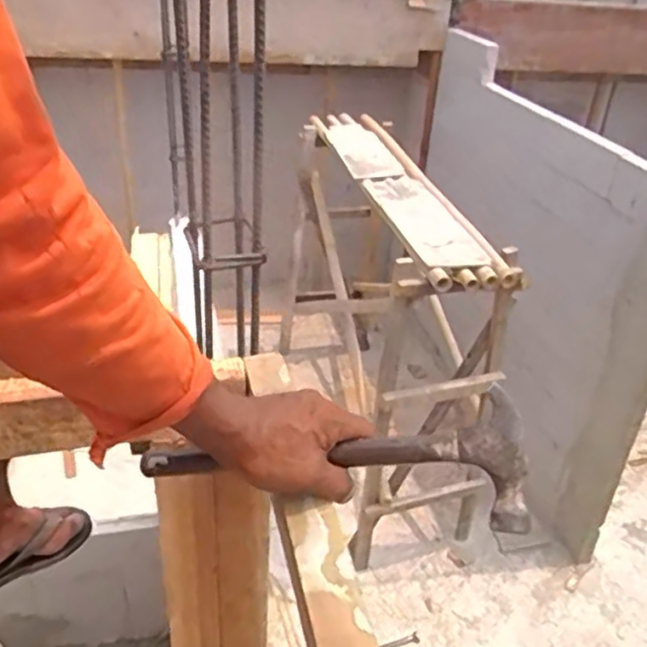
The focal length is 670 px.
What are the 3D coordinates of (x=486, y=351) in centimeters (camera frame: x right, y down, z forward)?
(59.2, 10.0, 241.4)

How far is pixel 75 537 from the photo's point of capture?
0.953 m

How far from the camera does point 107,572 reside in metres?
2.376

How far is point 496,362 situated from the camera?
7.734 ft

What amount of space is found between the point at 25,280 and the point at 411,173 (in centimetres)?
247.2

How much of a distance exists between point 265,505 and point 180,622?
0.184 meters

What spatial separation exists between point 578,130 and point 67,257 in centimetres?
269.4

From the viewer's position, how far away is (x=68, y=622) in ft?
7.730

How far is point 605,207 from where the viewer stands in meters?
2.485

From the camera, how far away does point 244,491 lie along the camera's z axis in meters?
0.656

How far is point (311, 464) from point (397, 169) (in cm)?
237.0

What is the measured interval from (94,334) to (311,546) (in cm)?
19.7

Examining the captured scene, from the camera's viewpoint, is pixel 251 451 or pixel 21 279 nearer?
pixel 21 279

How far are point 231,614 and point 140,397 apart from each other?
416 millimetres

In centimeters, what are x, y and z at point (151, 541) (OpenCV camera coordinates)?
(-60.7, 76.6, 236.9)

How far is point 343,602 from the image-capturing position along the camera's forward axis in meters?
0.408

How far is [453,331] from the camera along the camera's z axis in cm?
287.1

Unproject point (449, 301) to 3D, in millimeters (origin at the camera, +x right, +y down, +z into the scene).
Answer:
(535, -93, 2832)

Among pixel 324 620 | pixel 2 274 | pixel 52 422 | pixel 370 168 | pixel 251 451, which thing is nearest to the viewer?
pixel 2 274

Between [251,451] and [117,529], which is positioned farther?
[117,529]

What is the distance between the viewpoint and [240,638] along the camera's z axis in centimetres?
75.5

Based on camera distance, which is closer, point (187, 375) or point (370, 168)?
point (187, 375)

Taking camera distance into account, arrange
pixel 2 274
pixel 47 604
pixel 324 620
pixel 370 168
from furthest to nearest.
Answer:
pixel 370 168 → pixel 47 604 → pixel 324 620 → pixel 2 274
